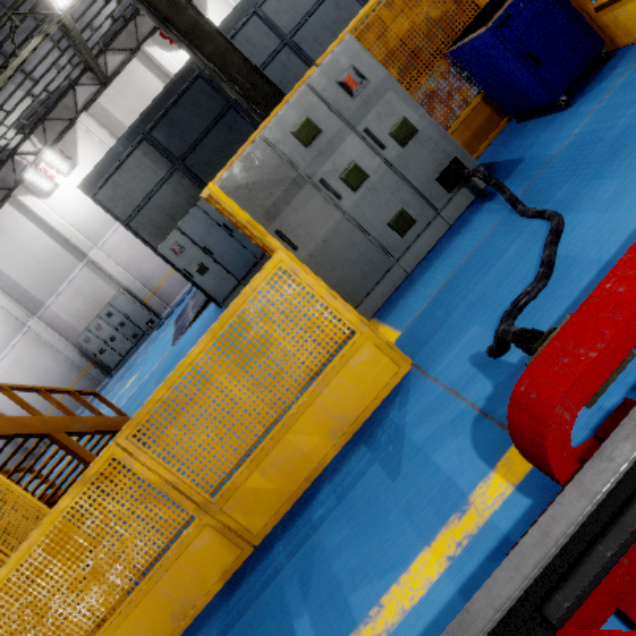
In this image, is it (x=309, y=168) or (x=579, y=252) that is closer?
(x=579, y=252)

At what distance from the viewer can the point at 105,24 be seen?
17.2m

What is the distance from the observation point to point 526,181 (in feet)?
16.6

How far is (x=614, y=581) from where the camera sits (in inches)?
85.5

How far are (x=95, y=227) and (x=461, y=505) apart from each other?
20.3 meters

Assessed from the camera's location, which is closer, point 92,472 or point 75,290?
point 92,472

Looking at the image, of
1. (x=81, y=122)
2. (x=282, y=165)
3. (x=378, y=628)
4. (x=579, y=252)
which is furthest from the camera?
(x=81, y=122)

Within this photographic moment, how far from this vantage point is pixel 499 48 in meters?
5.16

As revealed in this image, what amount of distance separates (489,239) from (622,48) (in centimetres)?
263

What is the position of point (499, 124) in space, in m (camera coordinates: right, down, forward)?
(2.21, -2.43, 6.35)

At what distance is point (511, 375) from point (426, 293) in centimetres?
170

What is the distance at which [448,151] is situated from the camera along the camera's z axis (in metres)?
5.45

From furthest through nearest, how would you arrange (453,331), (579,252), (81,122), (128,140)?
(81,122)
(128,140)
(453,331)
(579,252)

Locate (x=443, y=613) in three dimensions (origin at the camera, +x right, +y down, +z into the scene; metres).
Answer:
(0.59, 1.43, 2.80)

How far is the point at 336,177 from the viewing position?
5198 millimetres

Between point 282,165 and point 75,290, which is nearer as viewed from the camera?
point 282,165

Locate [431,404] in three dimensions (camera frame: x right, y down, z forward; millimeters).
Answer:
(795, 597, 3929)

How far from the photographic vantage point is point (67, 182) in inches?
763

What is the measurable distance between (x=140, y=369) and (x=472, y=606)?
51.1 ft

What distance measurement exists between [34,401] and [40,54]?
45.9ft

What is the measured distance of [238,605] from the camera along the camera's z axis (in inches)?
161

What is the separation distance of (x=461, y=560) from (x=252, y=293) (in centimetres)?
219

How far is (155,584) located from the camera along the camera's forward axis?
14.1 feet
